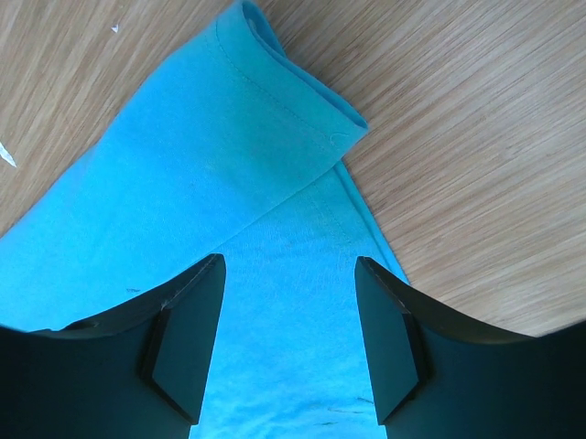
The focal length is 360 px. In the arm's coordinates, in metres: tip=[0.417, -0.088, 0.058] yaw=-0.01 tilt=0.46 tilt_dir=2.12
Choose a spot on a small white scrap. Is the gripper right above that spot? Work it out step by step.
Small white scrap: at (5, 155)
Where the gripper would land: (309, 218)
Offset right in the picture ≈ -0.186 m
Offset up in the picture ≈ 0.018 m
Picture right, in the arm's axes = (cos(yaw), sin(yaw)) = (cos(-0.01), sin(-0.01)) = (1.000, -0.010)
Picture up, in the arm's axes = (-sin(yaw), cos(yaw)) = (0.010, 1.000)
Move = offset right × picture right + offset up × picture up = -0.186 × (1.000, -0.010) + 0.018 × (0.010, 1.000) = (-0.186, 0.020) m
New position = tip + move = (0.417, -0.088) + (-0.186, 0.020) = (0.231, -0.068) m
Length of the move = √((-0.186)² + 0.020²) = 0.187 m
Lined up (within 0.02 m)? 0.187 ≥ 0.02, so no
